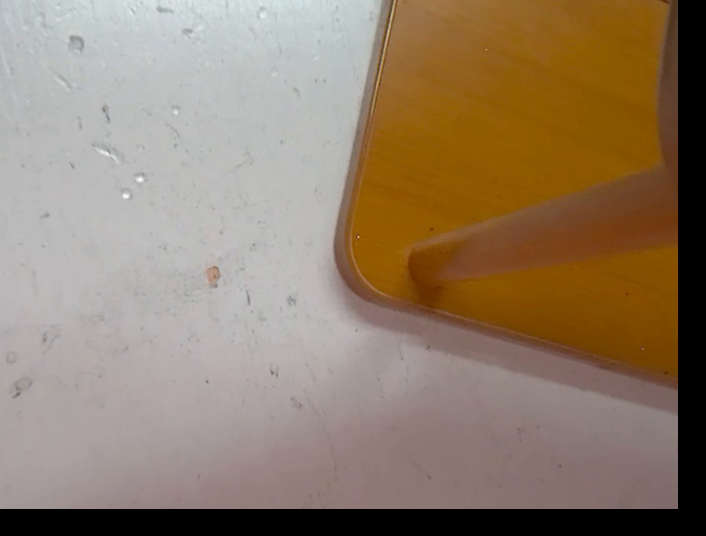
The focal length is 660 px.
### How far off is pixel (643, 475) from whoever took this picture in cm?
25.4 centimetres from the camera.

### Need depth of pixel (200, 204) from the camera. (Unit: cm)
About 20.8 centimetres from the camera.

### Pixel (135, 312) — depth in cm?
Roughly 19.7 centimetres.

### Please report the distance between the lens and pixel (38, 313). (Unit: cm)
Around 18.7 centimetres.

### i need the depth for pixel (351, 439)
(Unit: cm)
21.6 centimetres.

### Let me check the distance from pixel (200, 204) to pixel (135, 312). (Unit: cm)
Approximately 3.8 centimetres.

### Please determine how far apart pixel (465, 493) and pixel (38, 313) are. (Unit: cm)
Roughly 15.1 centimetres.

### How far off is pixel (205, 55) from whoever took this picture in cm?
About 21.4 centimetres from the camera.

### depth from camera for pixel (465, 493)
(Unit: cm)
Approximately 22.8 centimetres.

